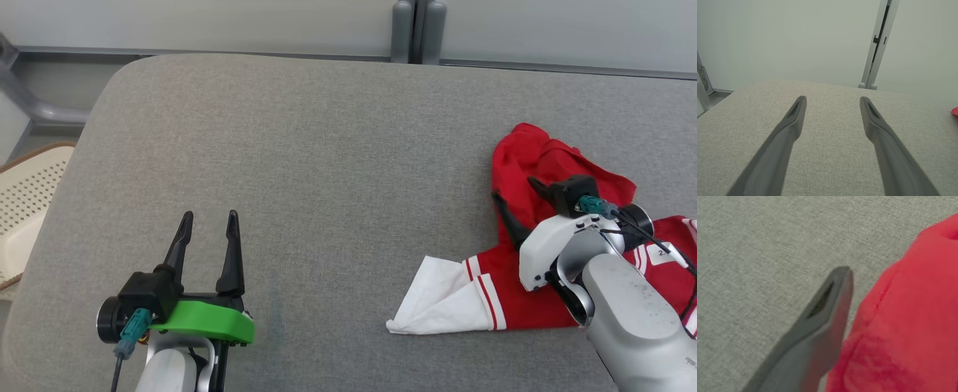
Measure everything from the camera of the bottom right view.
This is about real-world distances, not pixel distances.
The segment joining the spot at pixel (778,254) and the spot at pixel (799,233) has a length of 0.8 inches.
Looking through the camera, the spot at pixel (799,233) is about 8.1 inches away.
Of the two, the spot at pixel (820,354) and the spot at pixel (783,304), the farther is the spot at pixel (783,304).
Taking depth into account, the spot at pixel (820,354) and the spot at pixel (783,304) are 3.8 inches apart.
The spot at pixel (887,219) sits 8.0 inches from the camera.
